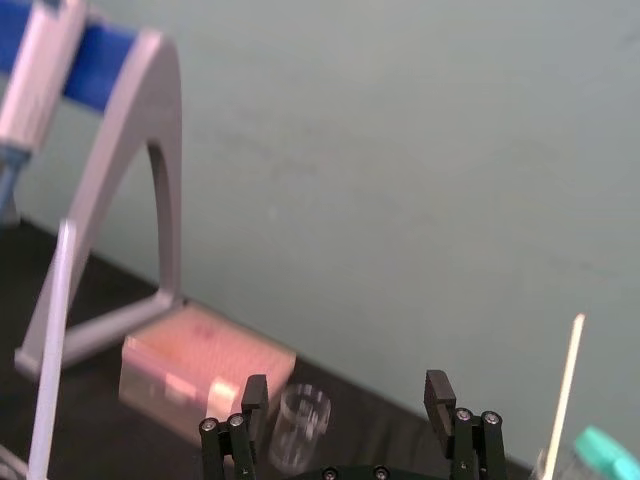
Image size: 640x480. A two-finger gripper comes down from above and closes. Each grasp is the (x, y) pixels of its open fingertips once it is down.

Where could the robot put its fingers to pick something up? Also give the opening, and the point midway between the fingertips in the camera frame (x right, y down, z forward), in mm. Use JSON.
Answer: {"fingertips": [[251, 427], [337, 456]], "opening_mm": 69, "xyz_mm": [-23, 149, 299]}

